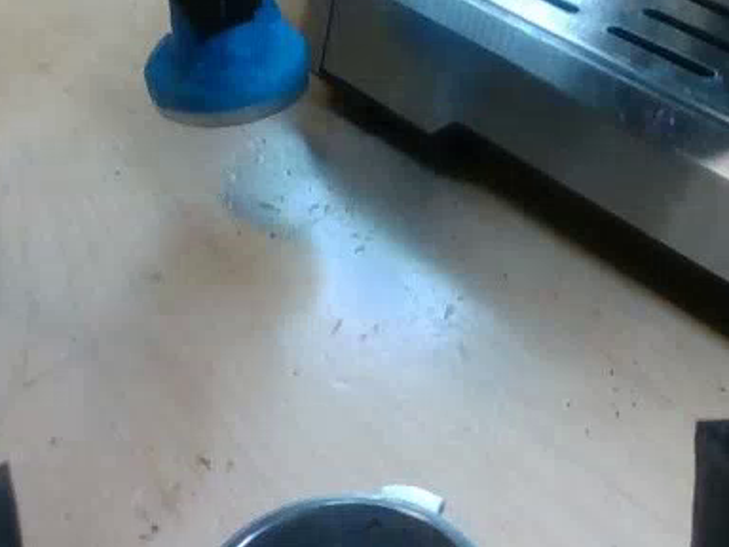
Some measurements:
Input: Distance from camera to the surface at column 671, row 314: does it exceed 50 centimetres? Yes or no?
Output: no
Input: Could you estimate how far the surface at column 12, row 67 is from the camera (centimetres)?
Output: around 44.4 centimetres
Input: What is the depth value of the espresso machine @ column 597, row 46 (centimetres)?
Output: around 33.5 centimetres
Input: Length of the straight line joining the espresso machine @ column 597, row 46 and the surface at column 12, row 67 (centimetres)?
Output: around 23.0 centimetres
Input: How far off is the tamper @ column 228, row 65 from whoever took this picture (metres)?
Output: around 0.334 metres
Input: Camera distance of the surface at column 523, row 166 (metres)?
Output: around 0.354 metres
